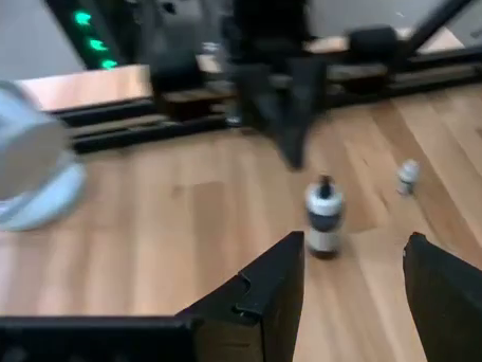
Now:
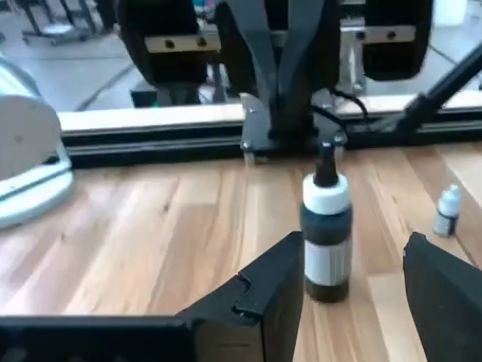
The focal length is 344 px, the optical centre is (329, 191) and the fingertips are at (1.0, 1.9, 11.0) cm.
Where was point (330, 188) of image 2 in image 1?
[330, 198]
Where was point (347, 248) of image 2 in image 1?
[338, 224]
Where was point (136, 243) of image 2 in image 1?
[165, 227]
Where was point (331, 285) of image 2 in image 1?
[328, 250]
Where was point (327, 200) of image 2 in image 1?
[327, 207]
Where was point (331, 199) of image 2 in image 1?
[330, 206]
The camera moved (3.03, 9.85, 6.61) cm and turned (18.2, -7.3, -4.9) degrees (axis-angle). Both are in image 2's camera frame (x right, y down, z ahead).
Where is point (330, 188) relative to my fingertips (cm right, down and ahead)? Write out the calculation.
In image 1: (330, 198)
Lens distortion: small
Without the rotation = (330, 198) rotated by (-18.2, 7.3, 4.9) degrees = (370, 315)
Shift in y = 315 - 188 = 127 px
Pixels from centre = 315 - 191 = 124 px
Depth = (focal length * move down - pixels from centre * move ahead) / shift = (344 * 9.85 - 124 * 6.61) / 127 = (3388.4 - 819.64) / 127 = 2568.76 / 127 = 20.2 cm
Right of the camera = (x - centre x) * depth / focal length = (330 - 329) * 20.2 / 344 = 0.1 cm
Down from the camera = (y - centre y) * depth / focal length = (188 - 191) * 20.2 / 344 = -0.2 cm
From the fingertips = (right, down, depth) - fingertips = (0.1, -0.2, 20.2) - (1.0, 1.9, 11.0) = (-0.9, -2.1, 9.2) cm
Between the fingers? no
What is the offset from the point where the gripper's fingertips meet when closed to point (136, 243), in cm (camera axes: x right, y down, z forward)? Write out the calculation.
In image 1: (165, 227)
Lens distortion: small
Without the rotation = (165, 227) rotated by (-18.2, 7.3, 4.9) degrees = (198, 327)
Shift in y = 327 - 243 = 84 px
Pixels from centre = 327 - 191 = 136 px
Depth = (focal length * move down - pixels from centre * move ahead) / shift = (344 * 9.85 - 136 * 6.61) / 84 = (3388.4 - 898.96) / 84 = 2489.44 / 84 = 29.6 cm
Right of the camera = (x - centre x) * depth / focal length = (136 - 329) * 29.6 / 344 = -16.6 cm
Down from the camera = (y - centre y) * depth / focal length = (243 - 191) * 29.6 / 344 = 4.5 cm
From the fingertips = (right, down, depth) - fingertips = (-16.6, 4.5, 29.6) - (1.0, 1.9, 11.0) = (-17.6, 2.6, 18.6) cm
Between the fingers? no
